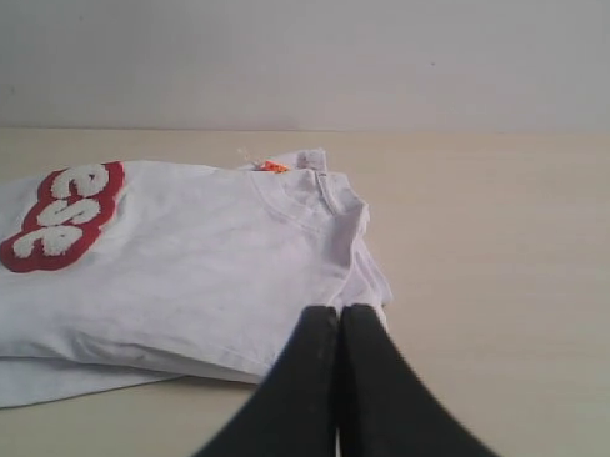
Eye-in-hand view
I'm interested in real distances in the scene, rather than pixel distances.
Input: How far is it from the point at column 478, row 430 over to the point at column 253, row 235?
Output: 22.5 centimetres.
Input: camera to the point at column 478, row 430 distance pls
Output: 35.9 centimetres.
Input: At what distance from the camera does the point at column 274, row 290 appear?
Output: 44.9 centimetres.
Input: Quick one: depth of the point at column 253, row 235?
Output: 49.7 centimetres.
Input: i need the depth for the point at column 454, row 137
Output: 67.2 centimetres.
Input: Give me the depth of the point at column 54, row 91.
Output: 67.7 centimetres.
Input: The point at column 499, row 428 is it farther from camera than the point at column 489, row 304? Yes or no?
Output: No.
Input: Give an estimate of the distance between the point at column 454, row 137 and the point at column 54, row 91.
Output: 44.0 centimetres.
